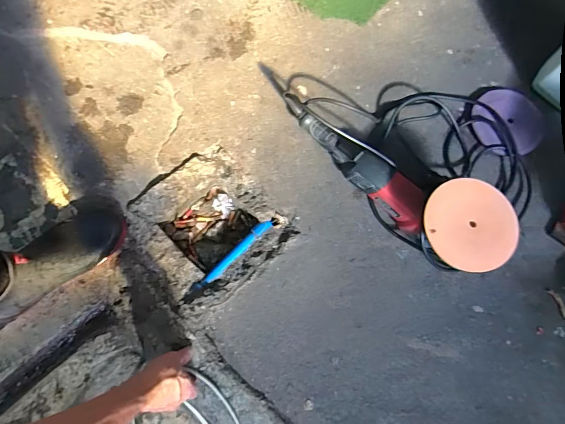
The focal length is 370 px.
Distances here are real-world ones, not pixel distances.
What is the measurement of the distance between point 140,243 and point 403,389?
0.534 metres

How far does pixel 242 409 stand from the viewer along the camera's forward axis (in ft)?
2.002

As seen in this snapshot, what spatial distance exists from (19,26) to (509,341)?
1161 millimetres

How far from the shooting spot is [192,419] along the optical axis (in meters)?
0.628

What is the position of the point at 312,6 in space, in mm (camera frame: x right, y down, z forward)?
(66, -459, 822)

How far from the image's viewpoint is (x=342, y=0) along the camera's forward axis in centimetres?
82.9

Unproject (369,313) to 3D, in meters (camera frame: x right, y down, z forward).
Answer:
(0.158, 0.186, 0.671)

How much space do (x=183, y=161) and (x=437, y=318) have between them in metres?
0.563

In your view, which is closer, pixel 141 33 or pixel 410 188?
pixel 410 188

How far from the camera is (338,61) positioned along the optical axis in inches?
31.36

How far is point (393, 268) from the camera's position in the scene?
69.6 centimetres

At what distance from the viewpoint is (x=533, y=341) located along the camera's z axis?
662mm

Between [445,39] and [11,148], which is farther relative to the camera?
[445,39]

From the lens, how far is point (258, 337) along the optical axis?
2.151ft

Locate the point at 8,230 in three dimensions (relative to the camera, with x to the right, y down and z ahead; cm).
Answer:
(-50.8, 3.4, 68.2)

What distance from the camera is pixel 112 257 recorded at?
682 millimetres

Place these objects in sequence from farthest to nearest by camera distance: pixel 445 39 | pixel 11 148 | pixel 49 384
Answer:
pixel 445 39
pixel 11 148
pixel 49 384

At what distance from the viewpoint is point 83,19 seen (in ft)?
2.577

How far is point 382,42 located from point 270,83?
0.884 feet

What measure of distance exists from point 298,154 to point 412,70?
317mm

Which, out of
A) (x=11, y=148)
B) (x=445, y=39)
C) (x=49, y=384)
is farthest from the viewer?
(x=445, y=39)

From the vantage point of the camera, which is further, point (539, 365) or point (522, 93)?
point (522, 93)

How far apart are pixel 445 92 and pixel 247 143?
0.436 metres
